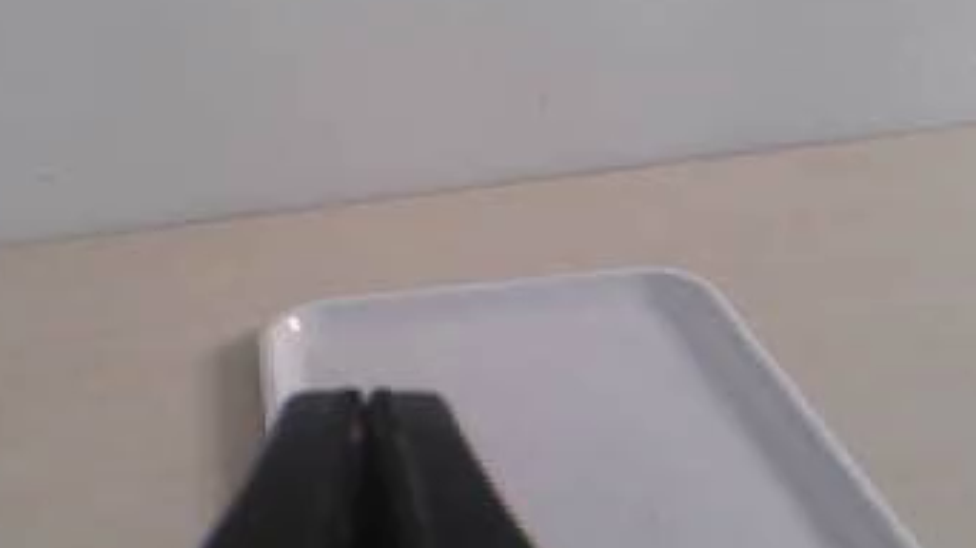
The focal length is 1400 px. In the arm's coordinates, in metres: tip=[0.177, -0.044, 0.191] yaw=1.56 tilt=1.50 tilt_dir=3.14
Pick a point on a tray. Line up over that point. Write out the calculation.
Tray: at (683, 486)
Spot straight below the gripper: below the image
Error right in the image ≈ 0.094 m
Error up in the image ≈ 0.301 m
Image right, in the arm's axes = (cos(yaw), sin(yaw)) = (cos(1.56), sin(1.56)) = (0.011, 1.000)
Image up, in the arm's axes = (-sin(yaw), cos(yaw)) = (-1.000, 0.011)
Move = error right × image right + error up × image up = 0.094 × (0.011, 1.000) + 0.301 × (-1.000, 0.011) = (-0.300, 0.097) m
Target = tip + move = (0.177, -0.044) + (-0.300, 0.097) = (-0.123, 0.053) m
Distance to move = √((-0.300)² + 0.097²) = 0.315 m
Lined up before the move (within 0.02 m)? 0.315 ≥ 0.02, so no
